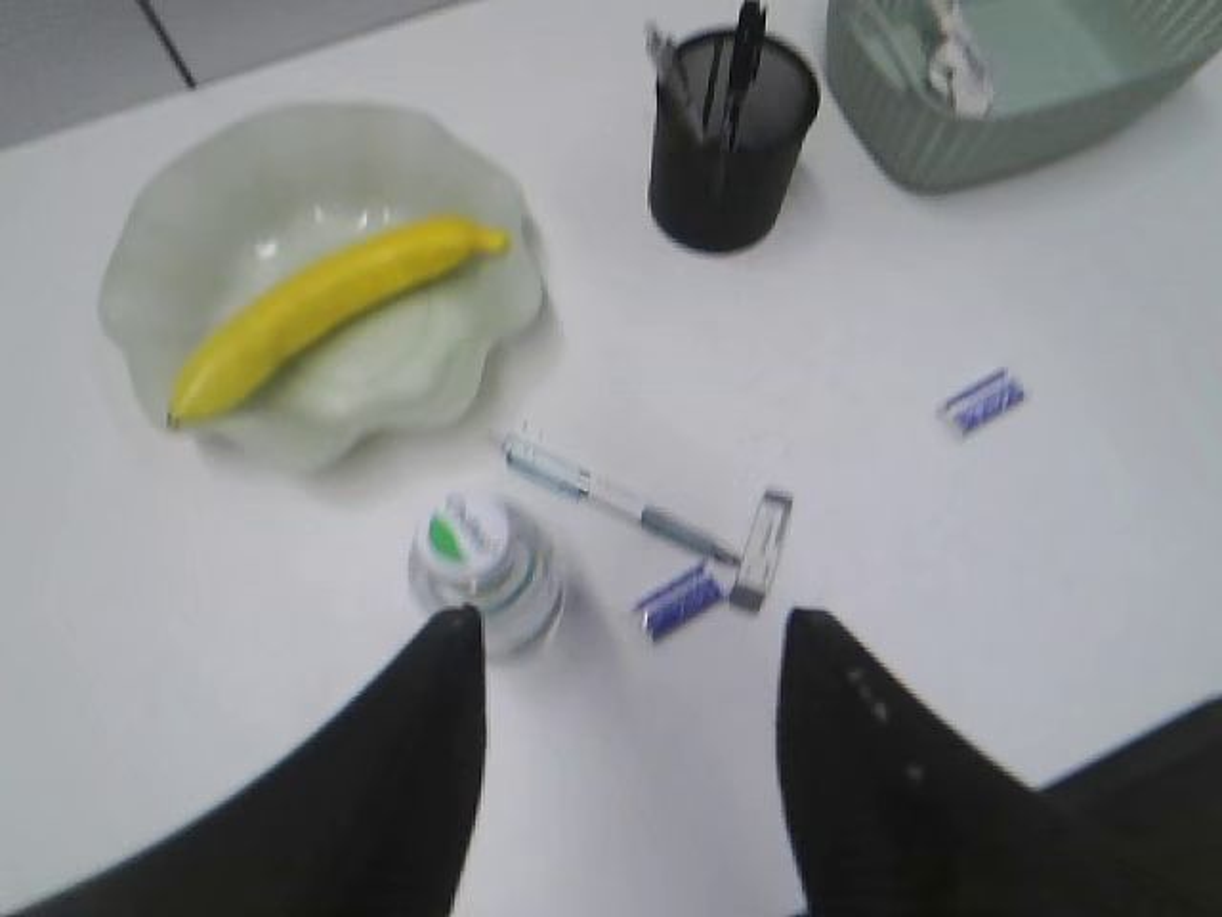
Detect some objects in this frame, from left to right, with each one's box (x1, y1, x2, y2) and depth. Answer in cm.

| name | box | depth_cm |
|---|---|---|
| white object | [99, 105, 542, 470] | 52.0 |
| yellow banana | [168, 216, 510, 428] | 47.4 |
| clear plastic bottle | [409, 493, 563, 657] | 30.7 |
| white object | [414, 493, 510, 588] | 30.8 |
| clear pen | [495, 434, 741, 565] | 49.4 |
| purple battery | [638, 565, 726, 642] | 46.3 |
| black pen holder | [649, 29, 819, 252] | 47.8 |
| black pen | [720, 0, 766, 153] | 47.3 |
| white object | [727, 487, 792, 611] | 47.2 |
| green plastic basket | [827, 0, 1222, 191] | 59.2 |
| white object | [928, 0, 995, 118] | 56.3 |
| purple battery | [939, 369, 1027, 437] | 51.2 |

